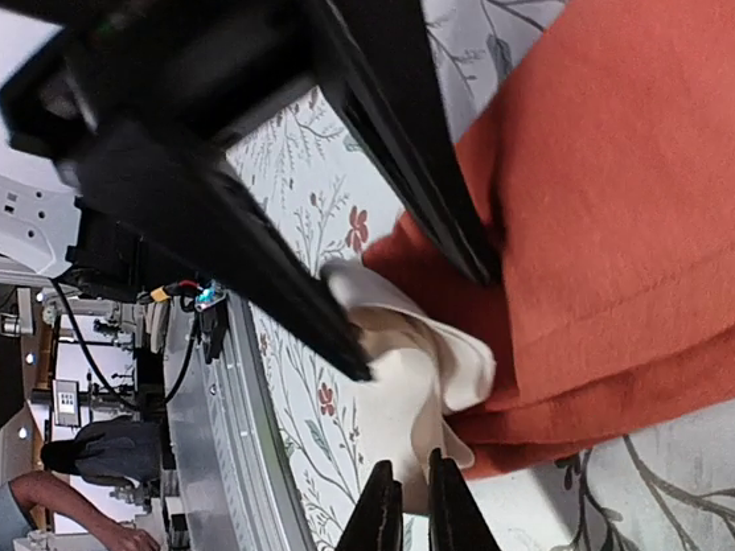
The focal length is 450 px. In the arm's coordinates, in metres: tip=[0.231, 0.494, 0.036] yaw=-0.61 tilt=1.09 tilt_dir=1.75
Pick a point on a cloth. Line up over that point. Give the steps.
Cloth: at (645, 165)
Where the gripper would land: (419, 474)
Gap right in the picture ≈ 0.053 m
Gap up in the picture ≈ 0.059 m
Picture right, in the arm's axes = (cos(yaw), sin(yaw)) = (cos(-0.61), sin(-0.61)) = (0.820, -0.573)
Picture up, in the arm's axes = (-sin(yaw), cos(yaw)) = (0.573, 0.820)
Move = gap right × picture right + gap up × picture up = 0.053 × (0.820, -0.573) + 0.059 × (0.573, 0.820) = (0.077, 0.018) m
Target = tip + move = (0.231, 0.494) + (0.077, 0.018) = (0.308, 0.512) m
Length of the move = √(0.077² + 0.018²) = 0.079 m
Lined up before the move (within 0.02 m)? 0.079 ≥ 0.02, so no
